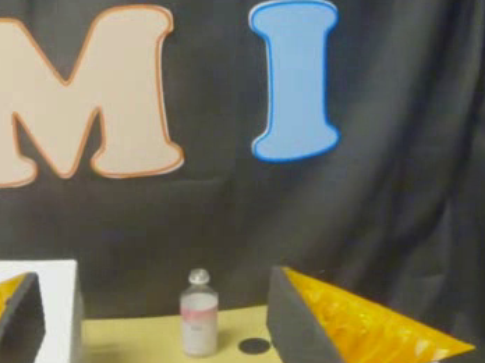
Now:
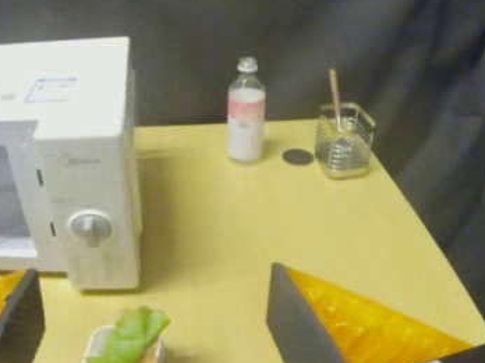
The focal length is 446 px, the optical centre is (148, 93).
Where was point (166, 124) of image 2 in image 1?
[118, 318]
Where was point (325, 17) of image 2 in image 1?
[278, 218]
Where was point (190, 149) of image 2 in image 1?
[143, 343]
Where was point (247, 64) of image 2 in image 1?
[198, 276]
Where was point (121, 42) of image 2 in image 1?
[68, 265]
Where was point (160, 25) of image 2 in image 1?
[110, 232]
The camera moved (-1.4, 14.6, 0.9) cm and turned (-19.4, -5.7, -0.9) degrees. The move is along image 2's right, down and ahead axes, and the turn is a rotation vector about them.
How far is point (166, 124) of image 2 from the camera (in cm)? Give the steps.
Match in image 1: (118, 318)
Lens distortion: too large to triangulate
Depth by eye ~ 86.4 cm
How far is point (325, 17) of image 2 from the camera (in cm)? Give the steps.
Match in image 1: (278, 218)
Lens distortion: too large to triangulate
Depth by eye ~ 75.1 cm
